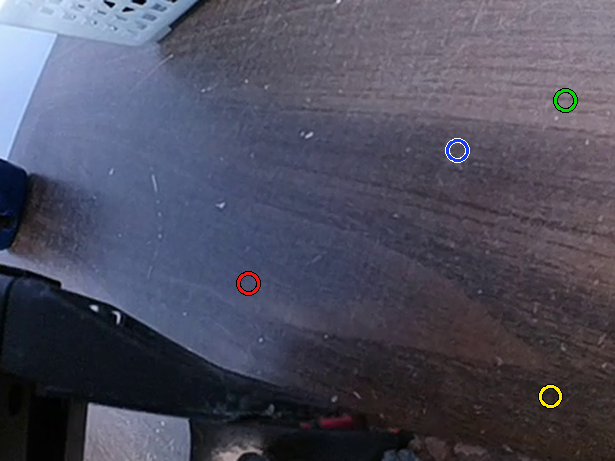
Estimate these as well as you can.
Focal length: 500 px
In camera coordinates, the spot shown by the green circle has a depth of 4 inches.
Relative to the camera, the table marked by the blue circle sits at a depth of 5 inches.
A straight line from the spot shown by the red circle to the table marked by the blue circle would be 3 inches long.
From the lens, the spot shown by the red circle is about 7 inches away.
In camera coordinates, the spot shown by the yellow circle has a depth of 4 inches.
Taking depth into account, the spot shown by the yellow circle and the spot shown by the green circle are 3 inches apart.
